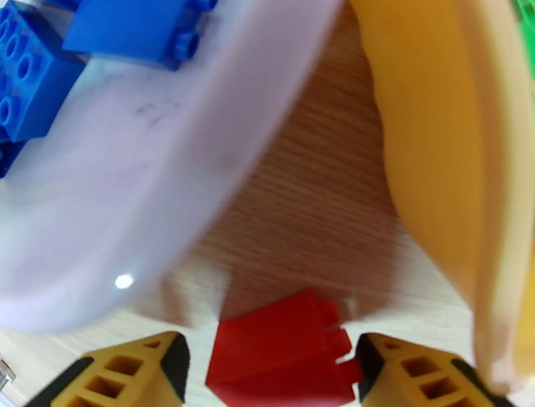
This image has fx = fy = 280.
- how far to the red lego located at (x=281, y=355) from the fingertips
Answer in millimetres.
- 22 millimetres away.
